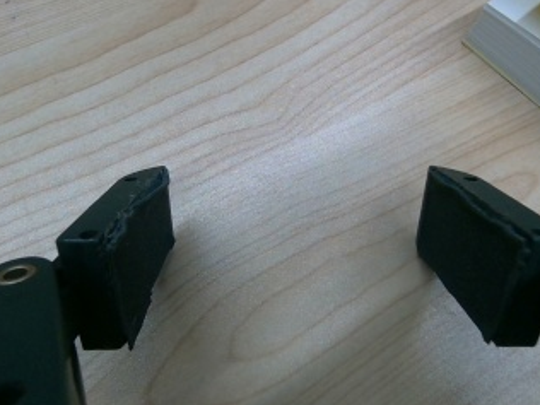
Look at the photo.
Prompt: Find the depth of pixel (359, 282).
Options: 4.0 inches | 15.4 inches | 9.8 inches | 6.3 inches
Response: 4.0 inches

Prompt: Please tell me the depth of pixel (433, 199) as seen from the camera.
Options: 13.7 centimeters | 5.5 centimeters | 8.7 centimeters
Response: 8.7 centimeters

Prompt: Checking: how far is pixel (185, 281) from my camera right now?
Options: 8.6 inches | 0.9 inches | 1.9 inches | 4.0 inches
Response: 4.0 inches

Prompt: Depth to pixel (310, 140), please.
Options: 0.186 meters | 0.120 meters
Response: 0.120 meters

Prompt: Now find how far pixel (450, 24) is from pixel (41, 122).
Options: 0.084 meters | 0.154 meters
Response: 0.154 meters

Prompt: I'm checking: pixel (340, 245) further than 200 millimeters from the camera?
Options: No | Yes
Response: No

